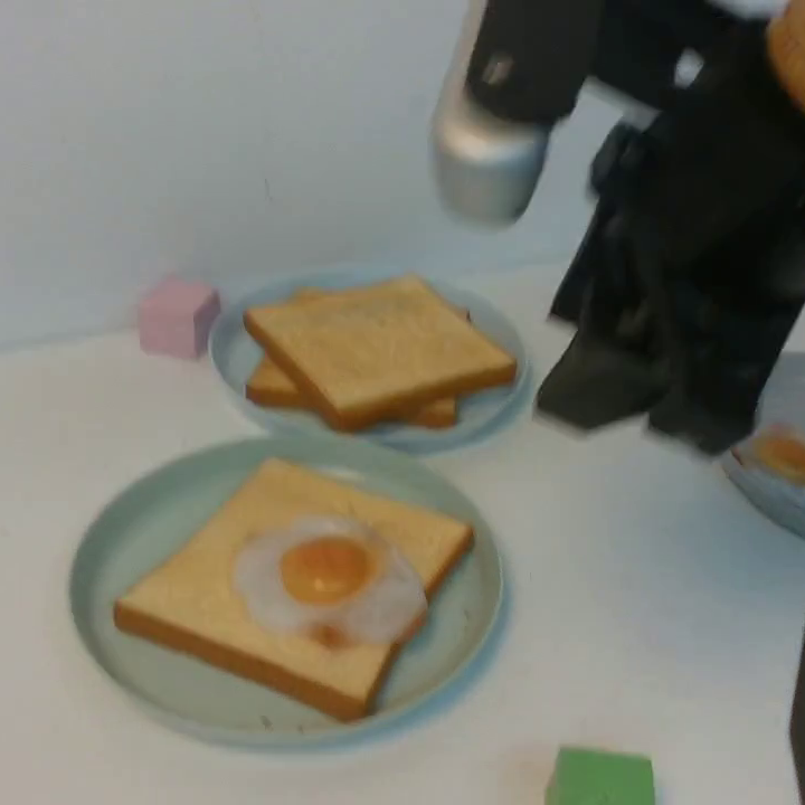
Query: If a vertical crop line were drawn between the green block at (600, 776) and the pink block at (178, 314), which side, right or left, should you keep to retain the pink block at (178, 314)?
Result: left
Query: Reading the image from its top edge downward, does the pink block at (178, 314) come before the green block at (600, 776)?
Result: yes
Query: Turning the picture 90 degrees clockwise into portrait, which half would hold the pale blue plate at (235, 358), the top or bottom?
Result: top
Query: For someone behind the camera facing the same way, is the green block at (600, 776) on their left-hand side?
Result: no
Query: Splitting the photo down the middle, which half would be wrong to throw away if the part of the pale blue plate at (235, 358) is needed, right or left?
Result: left
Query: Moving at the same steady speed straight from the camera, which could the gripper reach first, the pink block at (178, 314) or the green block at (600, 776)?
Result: the green block
